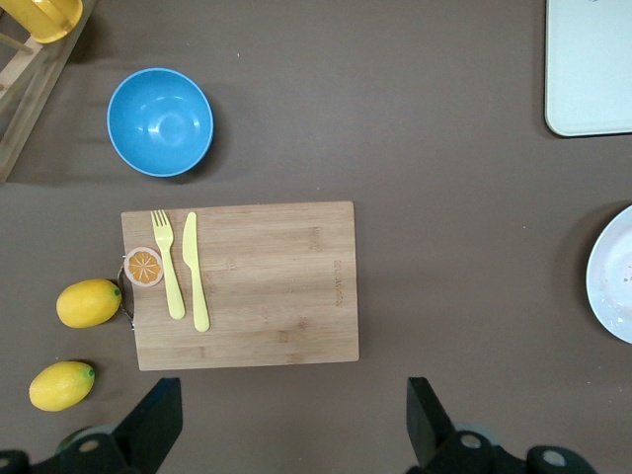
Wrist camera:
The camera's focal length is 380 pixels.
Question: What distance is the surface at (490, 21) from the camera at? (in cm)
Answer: 53 cm

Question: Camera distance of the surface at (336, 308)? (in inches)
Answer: 22 in

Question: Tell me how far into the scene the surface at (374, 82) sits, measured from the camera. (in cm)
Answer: 53 cm

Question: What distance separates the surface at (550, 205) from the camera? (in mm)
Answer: 559 mm

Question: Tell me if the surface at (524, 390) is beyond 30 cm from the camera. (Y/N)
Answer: Y

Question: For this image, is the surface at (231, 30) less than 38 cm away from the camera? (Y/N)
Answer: N

